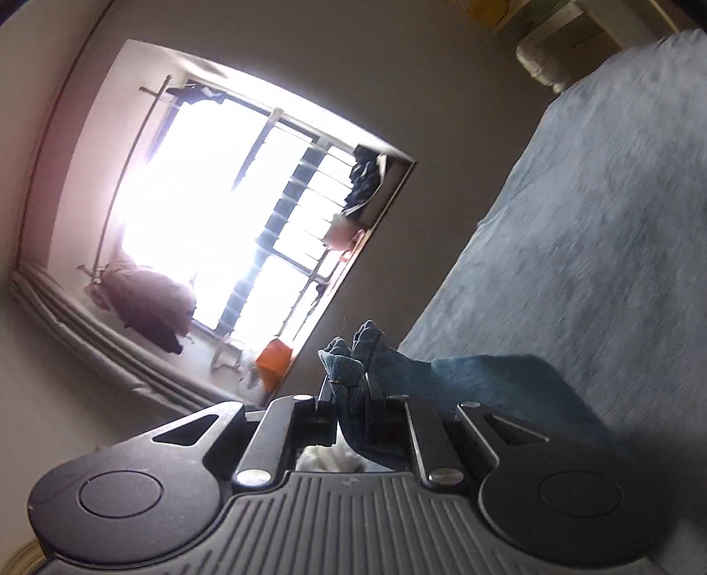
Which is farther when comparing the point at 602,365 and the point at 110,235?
the point at 110,235

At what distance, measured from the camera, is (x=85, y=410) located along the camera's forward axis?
1.267 metres

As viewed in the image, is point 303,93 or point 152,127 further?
point 152,127

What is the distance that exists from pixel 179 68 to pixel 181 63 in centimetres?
27.2

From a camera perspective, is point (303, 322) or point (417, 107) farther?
point (303, 322)

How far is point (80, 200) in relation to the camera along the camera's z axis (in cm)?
151.4

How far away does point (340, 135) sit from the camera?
1635mm

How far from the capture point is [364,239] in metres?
1.430

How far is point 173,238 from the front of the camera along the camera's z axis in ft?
6.923

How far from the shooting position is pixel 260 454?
2.52 inches

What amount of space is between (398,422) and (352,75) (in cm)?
133.5

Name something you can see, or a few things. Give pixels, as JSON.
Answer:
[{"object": "window", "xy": [212, 203]}]

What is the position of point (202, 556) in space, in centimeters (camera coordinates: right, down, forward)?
(-2.2, 3.7, 3.4)

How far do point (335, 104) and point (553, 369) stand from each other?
3.994 feet

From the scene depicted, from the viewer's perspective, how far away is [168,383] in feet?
4.788

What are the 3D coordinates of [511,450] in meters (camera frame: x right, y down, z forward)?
(0.035, 0.032, 0.061)

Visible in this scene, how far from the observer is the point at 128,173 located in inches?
71.42

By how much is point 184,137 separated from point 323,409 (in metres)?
2.440
